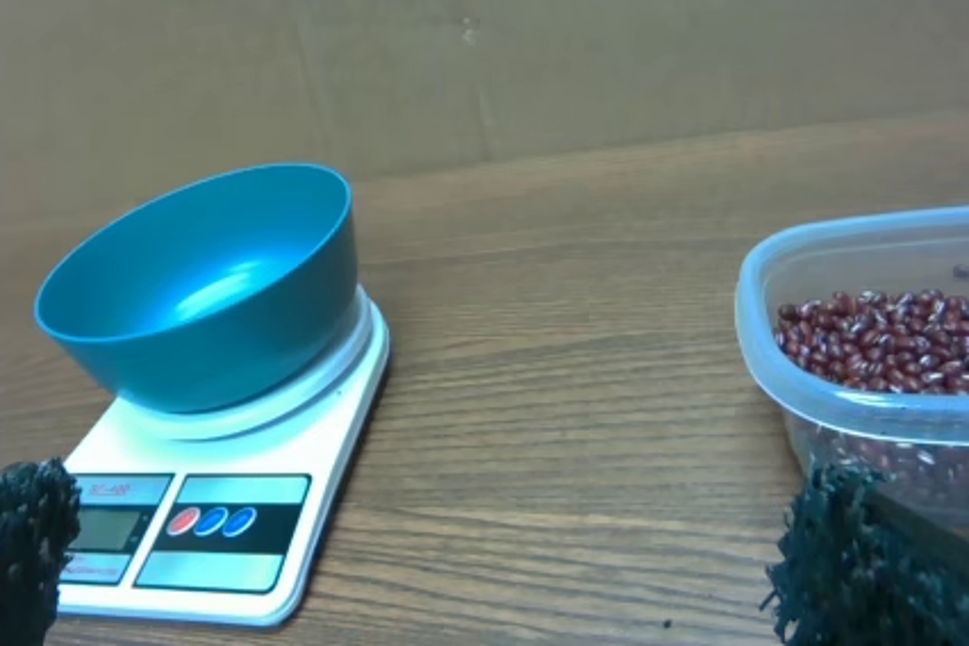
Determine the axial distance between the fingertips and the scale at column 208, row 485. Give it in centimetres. Roughly 19.1 centimetres.
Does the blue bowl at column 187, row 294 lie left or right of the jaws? Left!
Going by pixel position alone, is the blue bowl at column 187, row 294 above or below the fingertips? The blue bowl at column 187, row 294 appears above the fingertips in the image.
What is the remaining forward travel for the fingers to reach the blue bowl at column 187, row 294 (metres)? Still 0.327 metres.
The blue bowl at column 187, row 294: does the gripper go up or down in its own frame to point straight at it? You'd move down.
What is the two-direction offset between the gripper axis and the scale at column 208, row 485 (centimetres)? Go 10.8 centimetres to the left and 17.8 centimetres down.
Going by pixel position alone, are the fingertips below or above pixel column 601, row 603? In the image, the fingertips are above pixel column 601, row 603.
